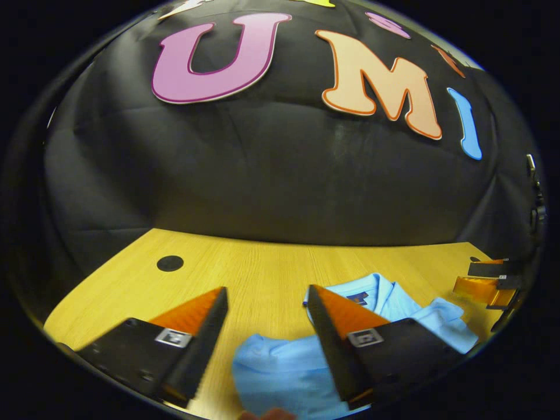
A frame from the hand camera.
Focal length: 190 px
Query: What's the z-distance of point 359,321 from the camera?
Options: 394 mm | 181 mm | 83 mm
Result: 83 mm
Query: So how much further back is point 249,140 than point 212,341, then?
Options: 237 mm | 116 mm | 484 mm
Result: 237 mm
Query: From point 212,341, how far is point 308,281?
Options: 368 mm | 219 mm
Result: 219 mm
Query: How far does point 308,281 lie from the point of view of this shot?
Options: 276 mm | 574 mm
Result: 276 mm
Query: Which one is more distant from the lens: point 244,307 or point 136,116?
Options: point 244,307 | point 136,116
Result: point 136,116
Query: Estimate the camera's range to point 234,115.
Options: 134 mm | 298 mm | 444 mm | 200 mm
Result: 298 mm
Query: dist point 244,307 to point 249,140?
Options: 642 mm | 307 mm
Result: 307 mm
